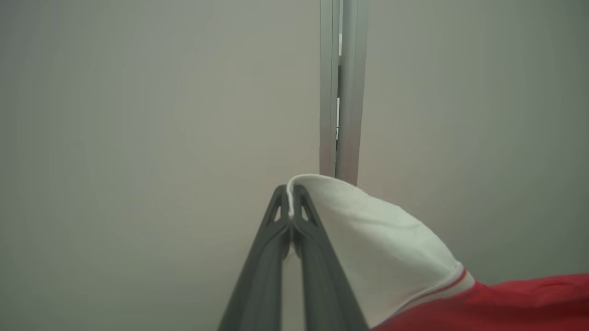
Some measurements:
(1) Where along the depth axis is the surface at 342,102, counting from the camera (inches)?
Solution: approx. 14.8 inches
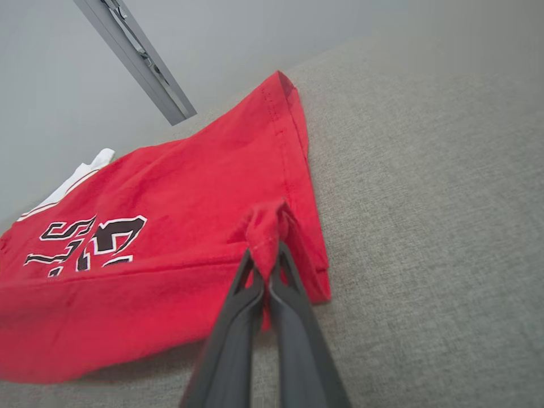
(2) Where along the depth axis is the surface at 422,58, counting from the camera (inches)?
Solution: approx. 9.7 inches
